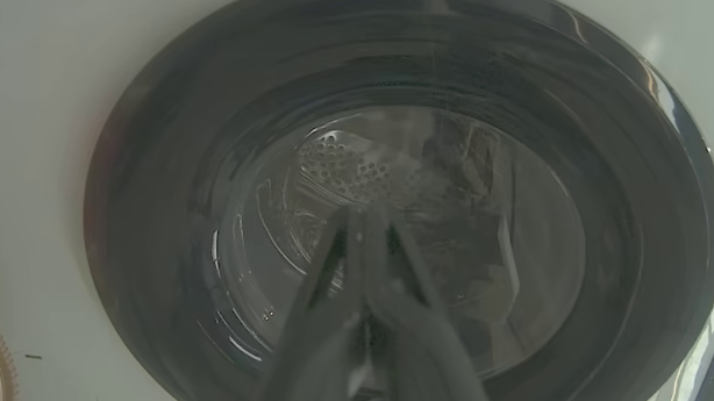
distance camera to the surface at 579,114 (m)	0.366
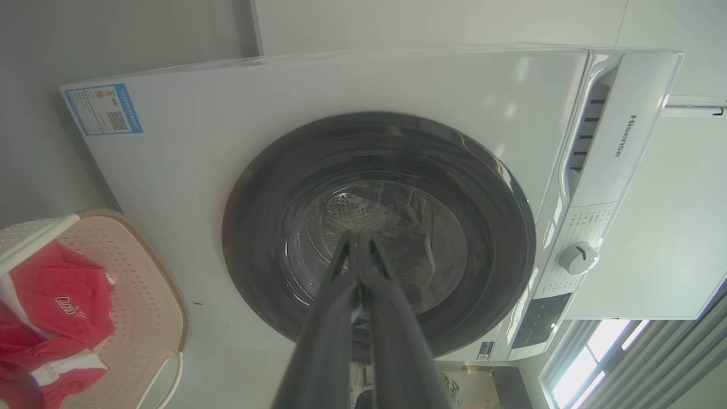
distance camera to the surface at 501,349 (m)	0.597
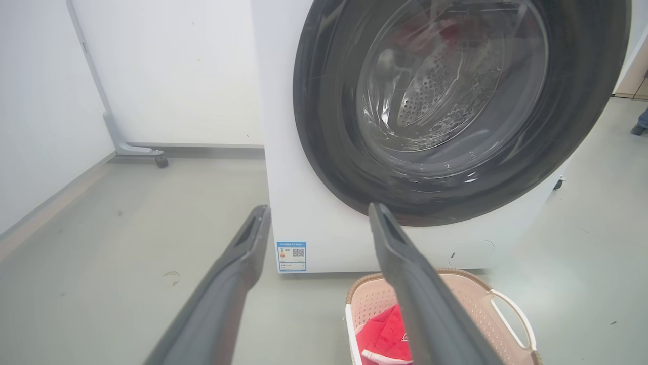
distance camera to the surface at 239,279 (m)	0.075
